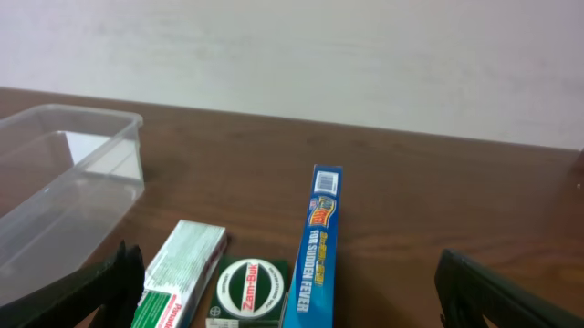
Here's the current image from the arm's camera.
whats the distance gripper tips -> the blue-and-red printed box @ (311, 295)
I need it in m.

I'd put it at 0.070m.

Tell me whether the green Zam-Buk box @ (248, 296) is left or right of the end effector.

Left!

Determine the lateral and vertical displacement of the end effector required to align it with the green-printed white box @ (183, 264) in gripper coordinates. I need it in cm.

Aligning the claw with the green-printed white box @ (183, 264) in the gripper's own frame takes 9.4cm to the left and 11.9cm down.

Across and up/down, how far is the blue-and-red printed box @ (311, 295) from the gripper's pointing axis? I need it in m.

It's 0.012m to the right and 0.056m down in the gripper's frame.

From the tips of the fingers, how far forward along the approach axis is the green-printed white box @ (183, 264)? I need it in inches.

5.0in from the fingertips.

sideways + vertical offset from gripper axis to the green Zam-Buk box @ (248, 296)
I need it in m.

The sideways and vertical offset from the gripper's axis to the green Zam-Buk box @ (248, 296) is 0.034m to the left and 0.129m down.

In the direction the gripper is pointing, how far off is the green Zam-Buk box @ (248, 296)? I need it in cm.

That'd be 10.3cm.

